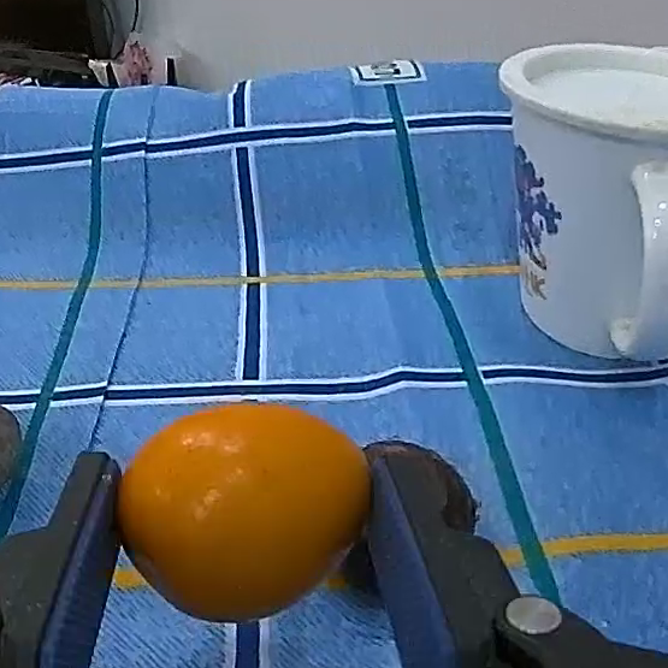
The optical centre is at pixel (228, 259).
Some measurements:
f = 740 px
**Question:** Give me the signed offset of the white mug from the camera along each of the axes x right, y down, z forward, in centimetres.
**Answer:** (11.9, -4.2, 20.2)

